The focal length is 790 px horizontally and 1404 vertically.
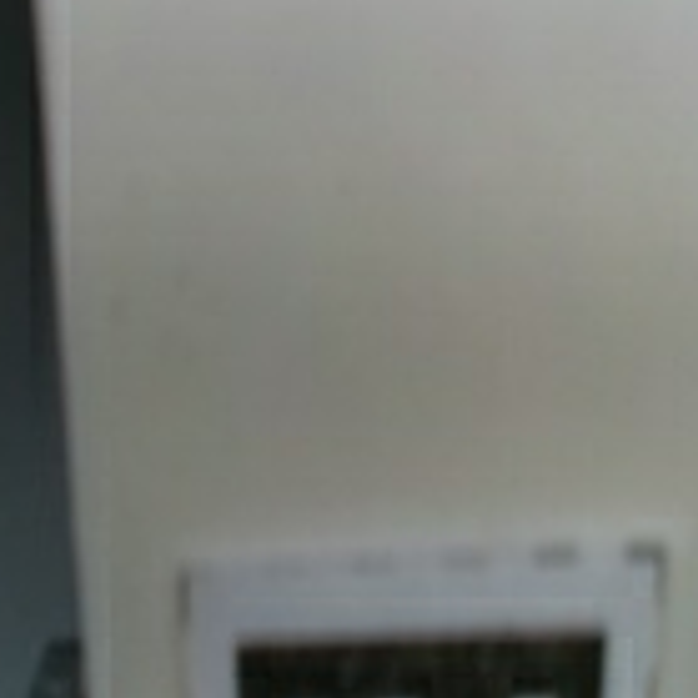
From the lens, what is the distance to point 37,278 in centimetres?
13.2

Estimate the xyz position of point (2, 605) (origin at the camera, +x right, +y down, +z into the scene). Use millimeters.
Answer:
(-63, 26, 144)

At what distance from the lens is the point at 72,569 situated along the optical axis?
145 mm

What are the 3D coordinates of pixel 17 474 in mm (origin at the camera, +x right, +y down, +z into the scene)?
(-58, 12, 139)

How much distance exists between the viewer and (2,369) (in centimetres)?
13.4

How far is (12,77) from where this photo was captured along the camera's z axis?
123mm

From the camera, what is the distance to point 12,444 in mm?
138

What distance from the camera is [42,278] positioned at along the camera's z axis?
13.2 cm

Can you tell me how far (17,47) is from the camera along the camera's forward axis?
0.12 metres

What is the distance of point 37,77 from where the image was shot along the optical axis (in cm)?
12.4

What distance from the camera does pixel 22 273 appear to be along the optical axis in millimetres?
131

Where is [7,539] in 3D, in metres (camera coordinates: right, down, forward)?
(-0.061, 0.019, 0.142)
